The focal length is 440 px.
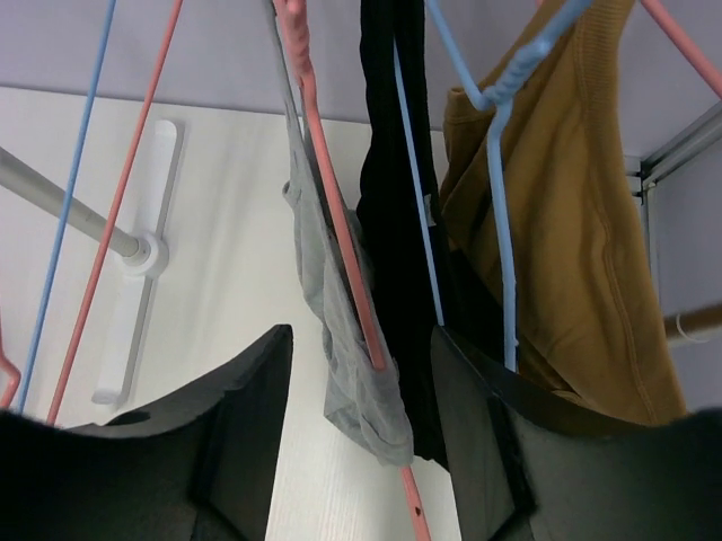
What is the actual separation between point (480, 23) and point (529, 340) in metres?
0.306

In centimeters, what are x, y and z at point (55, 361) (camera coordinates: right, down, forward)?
(-37.1, 10.3, 52.3)

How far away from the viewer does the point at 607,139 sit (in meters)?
0.207

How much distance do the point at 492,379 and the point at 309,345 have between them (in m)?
0.449

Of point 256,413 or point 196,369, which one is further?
point 196,369

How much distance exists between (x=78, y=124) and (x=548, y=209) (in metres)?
0.632

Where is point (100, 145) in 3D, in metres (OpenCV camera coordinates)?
(-0.360, -0.176, 0.594)

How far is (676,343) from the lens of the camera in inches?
11.23

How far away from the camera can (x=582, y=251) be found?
24.9 centimetres

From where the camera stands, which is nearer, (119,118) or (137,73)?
(137,73)

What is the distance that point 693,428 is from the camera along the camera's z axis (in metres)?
0.035

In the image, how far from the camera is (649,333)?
0.218 meters

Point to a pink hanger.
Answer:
(331, 192)

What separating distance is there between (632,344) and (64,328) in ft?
1.939

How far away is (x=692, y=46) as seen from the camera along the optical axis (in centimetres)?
40.4

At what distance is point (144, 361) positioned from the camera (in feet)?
1.716

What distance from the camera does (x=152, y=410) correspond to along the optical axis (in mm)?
78

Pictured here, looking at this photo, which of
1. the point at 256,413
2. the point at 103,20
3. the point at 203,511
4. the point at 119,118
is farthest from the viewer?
the point at 119,118
